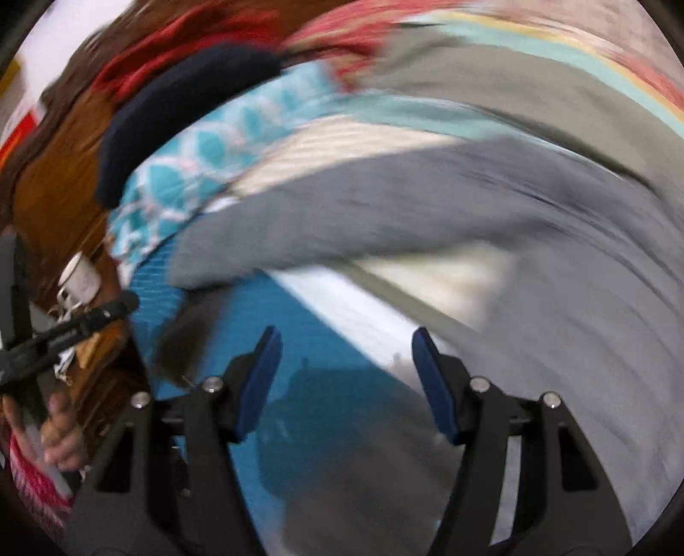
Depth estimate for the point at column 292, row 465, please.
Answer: It's about 145 mm away.
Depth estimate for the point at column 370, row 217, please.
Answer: It's about 260 mm away.
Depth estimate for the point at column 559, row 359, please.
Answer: It's about 139 mm away.
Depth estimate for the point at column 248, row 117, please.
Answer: It's about 382 mm away.
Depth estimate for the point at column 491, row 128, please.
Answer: It's about 331 mm away.
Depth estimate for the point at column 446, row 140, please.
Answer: It's about 359 mm away.
